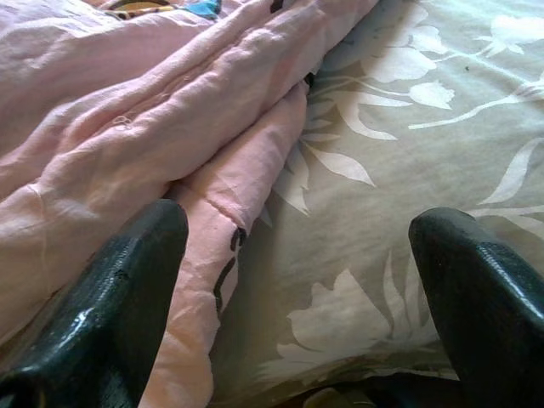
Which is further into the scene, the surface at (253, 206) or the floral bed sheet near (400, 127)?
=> the floral bed sheet near (400, 127)
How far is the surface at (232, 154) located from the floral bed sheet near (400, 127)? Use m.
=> about 0.115 meters
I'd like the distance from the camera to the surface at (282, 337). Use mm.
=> about 197 millimeters
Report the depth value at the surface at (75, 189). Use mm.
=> about 147 millimeters
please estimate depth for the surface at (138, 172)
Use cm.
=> about 15.9 centimeters
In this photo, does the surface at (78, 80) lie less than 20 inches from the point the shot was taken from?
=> yes
